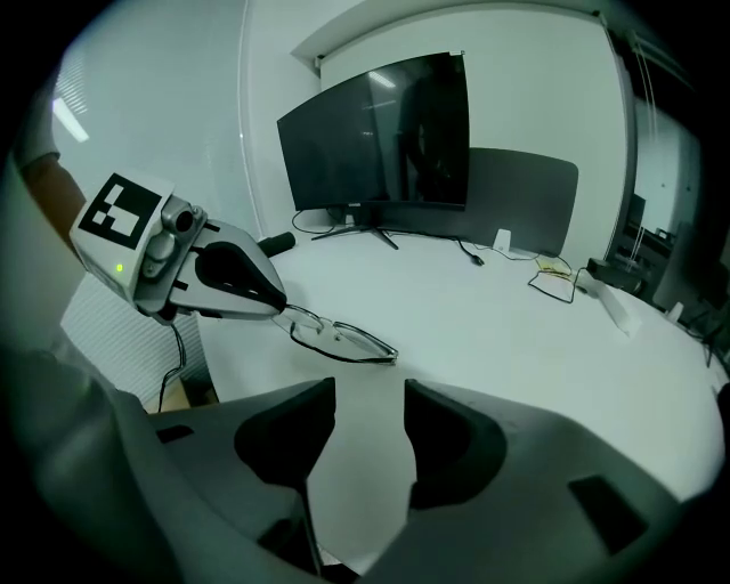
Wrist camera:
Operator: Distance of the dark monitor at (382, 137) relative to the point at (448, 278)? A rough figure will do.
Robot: 382 mm.
